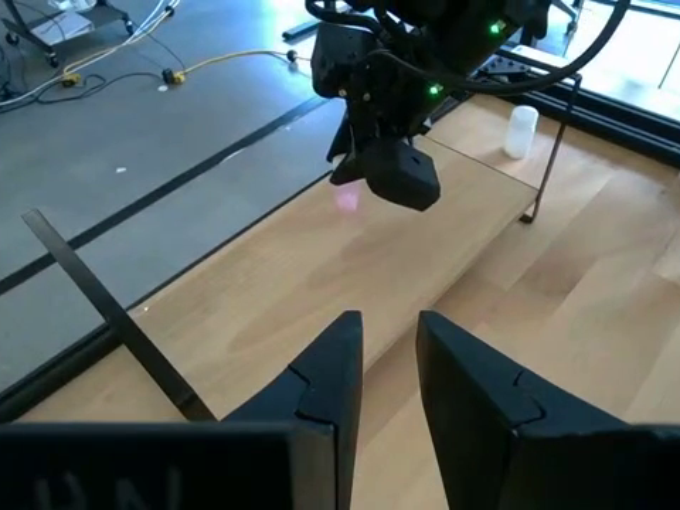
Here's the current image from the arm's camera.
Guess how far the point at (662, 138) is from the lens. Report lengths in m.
0.61 m
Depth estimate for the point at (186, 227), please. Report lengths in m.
1.85 m
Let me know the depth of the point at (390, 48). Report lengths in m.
0.33 m
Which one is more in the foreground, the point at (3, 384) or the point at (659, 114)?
The point at (659, 114)
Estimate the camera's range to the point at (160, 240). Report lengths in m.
1.80 m
